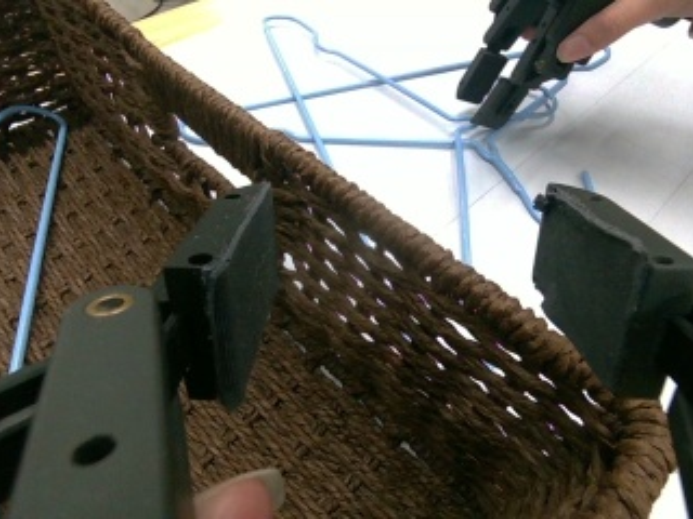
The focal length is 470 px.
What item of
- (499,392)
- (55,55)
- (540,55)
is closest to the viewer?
(499,392)

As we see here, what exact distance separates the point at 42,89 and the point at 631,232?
368 millimetres

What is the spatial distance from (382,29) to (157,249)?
0.306 m

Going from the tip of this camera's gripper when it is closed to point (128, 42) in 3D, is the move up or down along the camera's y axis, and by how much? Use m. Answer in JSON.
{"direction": "up", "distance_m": 0.091}

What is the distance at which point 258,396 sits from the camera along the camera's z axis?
0.221m

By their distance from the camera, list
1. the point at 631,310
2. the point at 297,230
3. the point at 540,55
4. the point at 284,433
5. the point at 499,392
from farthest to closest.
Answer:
the point at 540,55 → the point at 284,433 → the point at 297,230 → the point at 499,392 → the point at 631,310

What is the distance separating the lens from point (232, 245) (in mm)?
84

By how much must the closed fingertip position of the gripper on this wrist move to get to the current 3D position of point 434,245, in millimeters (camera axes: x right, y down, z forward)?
(13, 1, 25)

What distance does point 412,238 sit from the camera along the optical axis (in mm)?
135

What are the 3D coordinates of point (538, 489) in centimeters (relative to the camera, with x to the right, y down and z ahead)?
(5.8, 6.9, 13.7)

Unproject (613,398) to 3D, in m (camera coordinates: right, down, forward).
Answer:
(0.062, 0.032, 0.104)

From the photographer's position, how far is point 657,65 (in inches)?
16.33

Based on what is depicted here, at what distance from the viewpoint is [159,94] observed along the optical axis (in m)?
0.216

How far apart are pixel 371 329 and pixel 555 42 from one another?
0.710 feet

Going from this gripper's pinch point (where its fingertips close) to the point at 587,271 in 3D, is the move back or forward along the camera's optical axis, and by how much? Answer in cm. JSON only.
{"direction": "back", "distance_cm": 1.7}

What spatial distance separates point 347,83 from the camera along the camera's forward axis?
38.7 centimetres

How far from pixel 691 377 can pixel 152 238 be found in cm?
26.7

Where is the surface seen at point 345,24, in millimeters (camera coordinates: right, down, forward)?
(0, -223, 446)

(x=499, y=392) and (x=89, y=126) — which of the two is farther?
(x=89, y=126)

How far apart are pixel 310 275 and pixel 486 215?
15.4 centimetres

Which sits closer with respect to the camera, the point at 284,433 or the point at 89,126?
the point at 284,433

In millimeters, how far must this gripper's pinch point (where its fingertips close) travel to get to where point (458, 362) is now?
56

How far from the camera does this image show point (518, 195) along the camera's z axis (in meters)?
0.310

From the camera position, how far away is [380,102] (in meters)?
0.371

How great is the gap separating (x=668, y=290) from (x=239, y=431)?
7.27 inches

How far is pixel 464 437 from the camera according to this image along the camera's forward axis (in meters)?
0.162

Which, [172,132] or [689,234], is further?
[689,234]
